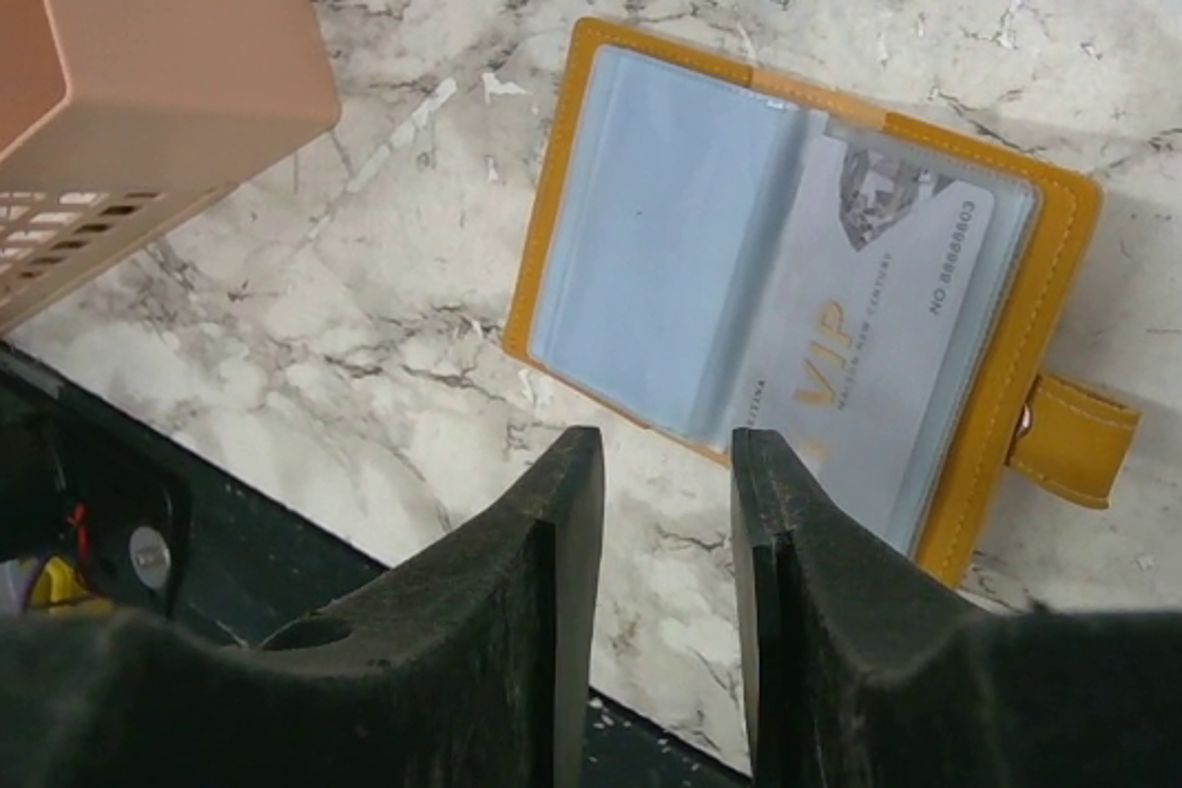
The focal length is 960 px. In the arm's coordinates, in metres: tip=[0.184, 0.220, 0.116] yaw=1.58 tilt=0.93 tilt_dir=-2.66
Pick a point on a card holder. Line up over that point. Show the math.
Card holder: at (800, 255)
Where the gripper would land: (866, 382)
Gap right in the picture ≈ -0.021 m
Gap up in the picture ≈ 0.028 m
Picture right, in the arm's axes = (cos(yaw), sin(yaw)) = (cos(1.58), sin(1.58)) = (-0.009, 1.000)
Picture up, in the arm's axes = (-sin(yaw), cos(yaw)) = (-1.000, -0.009)
Move = gap right · picture right + gap up · picture up = -0.021 · (-0.009, 1.000) + 0.028 · (-1.000, -0.009) = (-0.028, -0.021) m
New position = tip + move = (0.184, 0.220) + (-0.028, -0.021) = (0.156, 0.199) m
Length of the move = √((-0.028)² + (-0.021)²) = 0.035 m
Lined up before the move (within 0.02 m)? 0.035 ≥ 0.02, so no
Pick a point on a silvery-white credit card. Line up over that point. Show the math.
Silvery-white credit card: at (884, 226)
Where the gripper would land: (866, 382)
Gap right in the picture ≈ 0.003 m
Gap up in the picture ≈ 0.035 m
Picture right, in the arm's axes = (cos(yaw), sin(yaw)) = (cos(1.58), sin(1.58)) = (-0.009, 1.000)
Picture up, in the arm's axes = (-sin(yaw), cos(yaw)) = (-1.000, -0.009)
Move = gap right · picture right + gap up · picture up = 0.003 · (-0.009, 1.000) + 0.035 · (-1.000, -0.009) = (-0.035, 0.003) m
New position = tip + move = (0.184, 0.220) + (-0.035, 0.003) = (0.149, 0.223) m
Length of the move = √((-0.035)² + 0.003²) = 0.035 m
Lined up before the move (within 0.02 m)? 0.035 ≥ 0.02, so no
